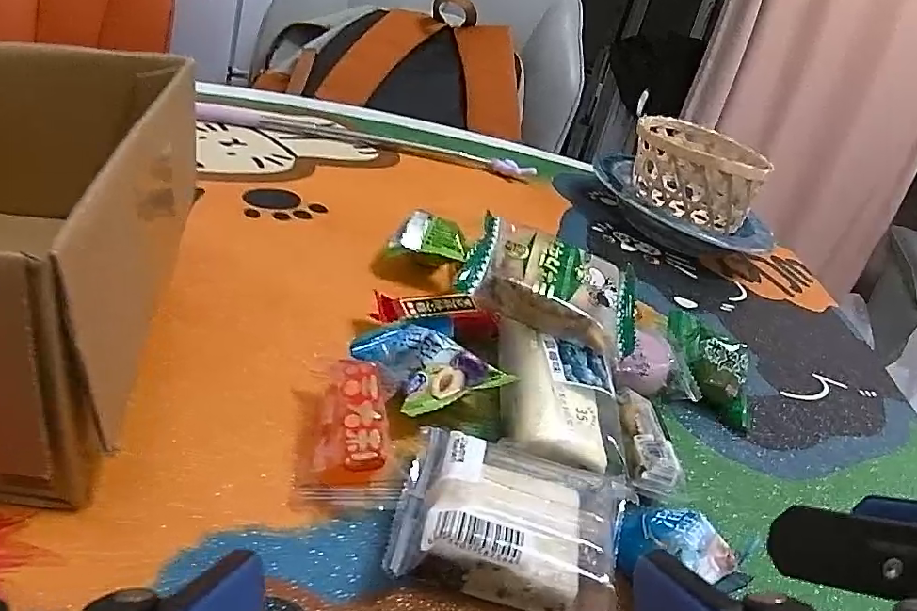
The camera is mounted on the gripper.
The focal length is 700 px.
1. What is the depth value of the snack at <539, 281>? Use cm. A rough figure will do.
approx. 30 cm
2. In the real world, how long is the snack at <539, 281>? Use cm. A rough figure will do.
approx. 8 cm
